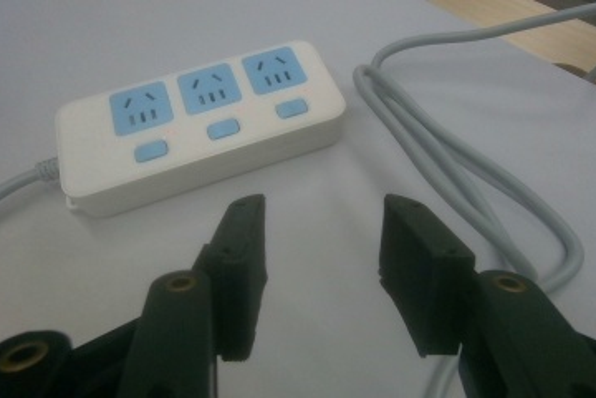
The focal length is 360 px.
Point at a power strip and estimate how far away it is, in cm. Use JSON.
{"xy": [163, 136], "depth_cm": 20.4}
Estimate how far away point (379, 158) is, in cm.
23.1
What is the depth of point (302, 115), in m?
0.211
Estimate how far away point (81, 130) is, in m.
0.207
